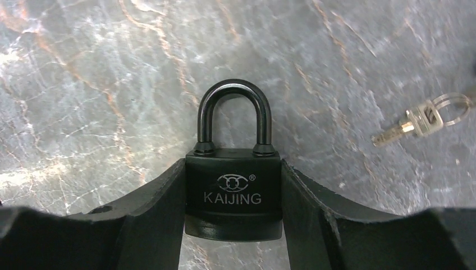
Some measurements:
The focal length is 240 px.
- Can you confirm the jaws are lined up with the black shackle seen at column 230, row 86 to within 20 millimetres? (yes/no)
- No
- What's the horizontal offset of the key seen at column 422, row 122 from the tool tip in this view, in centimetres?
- 11.5 centimetres to the right.
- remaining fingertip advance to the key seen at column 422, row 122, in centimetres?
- Around 1.8 centimetres to go.
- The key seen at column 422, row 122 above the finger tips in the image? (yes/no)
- Yes.
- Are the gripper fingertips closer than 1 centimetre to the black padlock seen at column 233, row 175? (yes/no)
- No
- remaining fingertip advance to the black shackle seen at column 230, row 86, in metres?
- About 0.027 metres.
